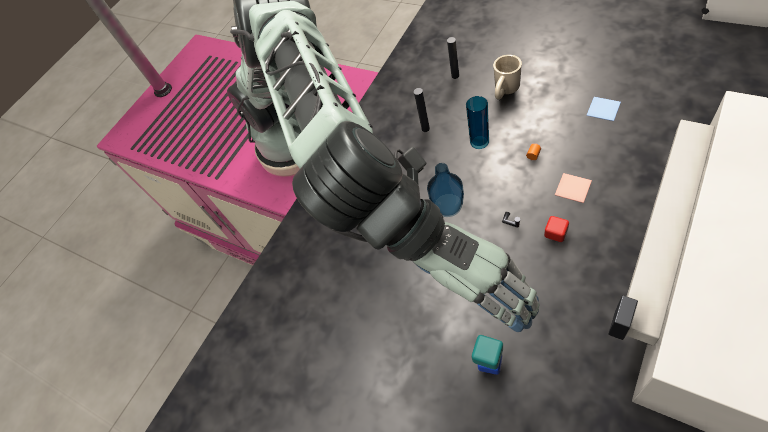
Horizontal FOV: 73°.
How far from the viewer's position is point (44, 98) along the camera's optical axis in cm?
284.3

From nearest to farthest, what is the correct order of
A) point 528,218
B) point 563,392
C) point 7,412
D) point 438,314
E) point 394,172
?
point 394,172 < point 563,392 < point 438,314 < point 528,218 < point 7,412

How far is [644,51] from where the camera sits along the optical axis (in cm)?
108.6

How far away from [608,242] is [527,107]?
339mm

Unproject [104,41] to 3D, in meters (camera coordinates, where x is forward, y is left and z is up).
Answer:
(3.021, 1.621, 1.012)

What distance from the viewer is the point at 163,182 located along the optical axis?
5.140 feet

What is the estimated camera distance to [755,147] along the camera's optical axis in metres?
0.775

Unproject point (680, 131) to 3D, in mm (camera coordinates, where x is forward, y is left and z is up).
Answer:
(839, -477, 136)

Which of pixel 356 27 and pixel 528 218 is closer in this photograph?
pixel 528 218

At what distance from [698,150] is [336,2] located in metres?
2.333

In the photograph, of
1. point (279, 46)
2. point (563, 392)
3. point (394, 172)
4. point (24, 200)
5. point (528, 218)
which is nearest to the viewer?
point (394, 172)

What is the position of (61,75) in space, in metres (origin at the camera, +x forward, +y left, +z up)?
(2.927, 1.812, 0.789)

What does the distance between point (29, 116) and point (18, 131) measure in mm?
104

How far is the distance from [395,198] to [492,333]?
0.441m

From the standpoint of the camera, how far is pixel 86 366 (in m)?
1.905

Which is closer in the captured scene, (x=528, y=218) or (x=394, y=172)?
(x=394, y=172)

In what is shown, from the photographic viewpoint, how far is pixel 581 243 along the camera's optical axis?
35.02 inches

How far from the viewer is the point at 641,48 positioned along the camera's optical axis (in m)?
1.092

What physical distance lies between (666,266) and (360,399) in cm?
49.5

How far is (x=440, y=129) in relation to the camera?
108.6 centimetres

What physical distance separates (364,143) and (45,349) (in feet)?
6.754

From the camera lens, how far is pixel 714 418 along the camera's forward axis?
2.152 ft
